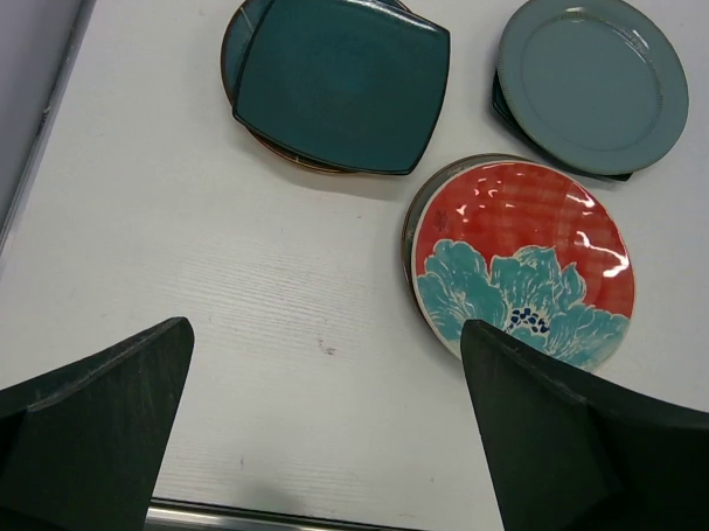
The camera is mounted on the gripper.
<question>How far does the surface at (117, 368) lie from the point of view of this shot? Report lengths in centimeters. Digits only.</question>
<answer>10.0</answer>
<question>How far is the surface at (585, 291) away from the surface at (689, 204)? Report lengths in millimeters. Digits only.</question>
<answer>192</answer>
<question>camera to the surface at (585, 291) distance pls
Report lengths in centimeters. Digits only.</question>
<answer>42.9</answer>
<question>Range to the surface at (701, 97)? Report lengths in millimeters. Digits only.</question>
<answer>542</answer>
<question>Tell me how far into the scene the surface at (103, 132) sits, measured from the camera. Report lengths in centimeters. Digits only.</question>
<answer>41.3</answer>
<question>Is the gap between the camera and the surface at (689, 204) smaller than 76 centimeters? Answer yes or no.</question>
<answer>Yes.</answer>
